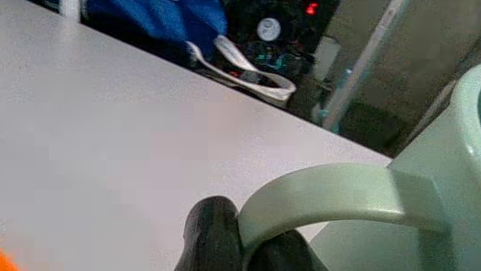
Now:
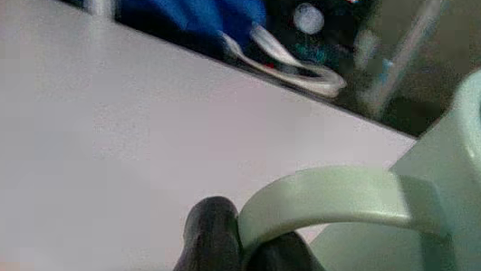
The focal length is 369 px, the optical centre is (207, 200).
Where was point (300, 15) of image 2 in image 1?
[258, 24]
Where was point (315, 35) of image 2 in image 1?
[272, 43]
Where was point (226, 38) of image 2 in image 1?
[190, 44]
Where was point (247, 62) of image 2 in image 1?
[211, 69]
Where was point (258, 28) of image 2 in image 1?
[221, 36]
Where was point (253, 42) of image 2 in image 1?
[216, 49]
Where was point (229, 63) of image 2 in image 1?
[194, 70]
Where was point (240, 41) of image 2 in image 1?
[203, 48]
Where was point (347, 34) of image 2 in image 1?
[304, 44]
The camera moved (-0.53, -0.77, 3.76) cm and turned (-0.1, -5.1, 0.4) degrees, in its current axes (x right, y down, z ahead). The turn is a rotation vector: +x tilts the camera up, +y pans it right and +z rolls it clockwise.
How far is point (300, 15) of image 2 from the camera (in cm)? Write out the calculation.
Match in image 1: (258, 24)
Lens distortion: small
Without the rotation = (258, 24) rotated by (0.1, 5.1, -0.4) degrees = (291, 20)
Shift in x = 291 - 300 = -9 px, too small to triangulate
Depth by eye: about 76.2 cm
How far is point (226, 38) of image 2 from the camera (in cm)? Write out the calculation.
Match in image 1: (190, 44)
Lens distortion: small
Without the rotation = (190, 44) rotated by (0.1, 5.1, -0.4) degrees = (222, 43)
Shift in y = 43 - 38 = 5 px, too small to triangulate
Depth by eye: about 55.8 cm
